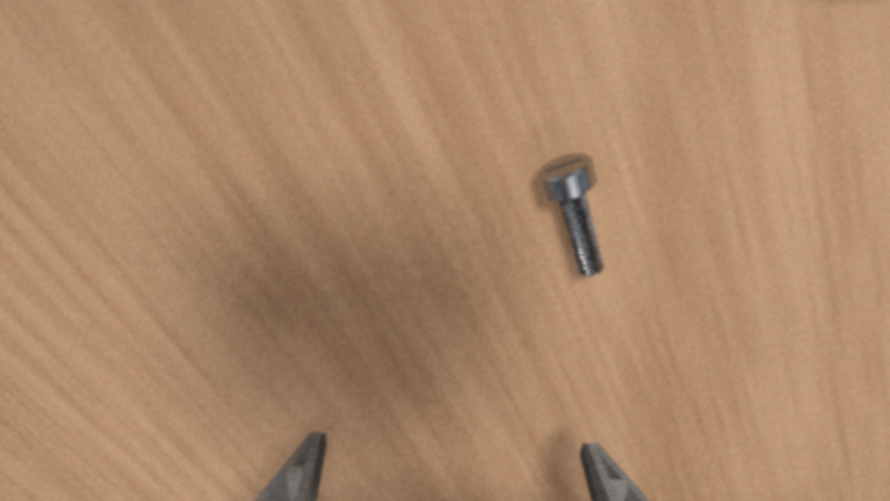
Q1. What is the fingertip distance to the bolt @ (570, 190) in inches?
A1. approx. 2.5 inches

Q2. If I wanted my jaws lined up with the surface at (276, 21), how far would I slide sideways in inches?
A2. left: 1.5 inches

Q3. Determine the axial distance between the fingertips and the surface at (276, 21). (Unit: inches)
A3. approx. 1.0 inches

